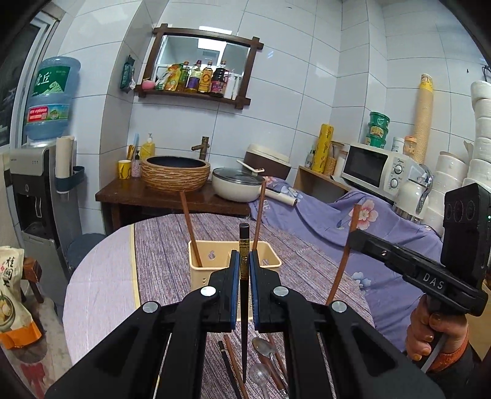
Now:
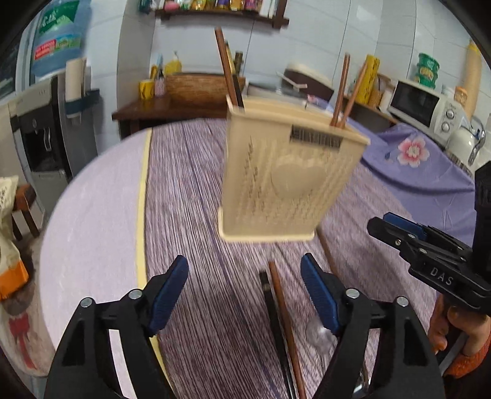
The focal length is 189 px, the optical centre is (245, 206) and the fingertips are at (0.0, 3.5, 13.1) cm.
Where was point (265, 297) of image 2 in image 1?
[222, 355]
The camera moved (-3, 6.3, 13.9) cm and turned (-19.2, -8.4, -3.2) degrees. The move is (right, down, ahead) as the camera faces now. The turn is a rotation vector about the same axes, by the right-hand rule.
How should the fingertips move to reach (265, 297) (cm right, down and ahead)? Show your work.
Match in image 1: (222, 355)
Lens distortion: too large to triangulate
Depth by eye ≈ 18.1 cm
Right of the camera ≈ 2.1 cm
Down from the camera ≈ 9.6 cm
From the fingertips = (right, down, depth) - fingertips = (2.1, 9.6, 18.1) - (0.0, 3.5, 13.1) = (2.1, 6.1, 5.0) cm
Between the fingers? no
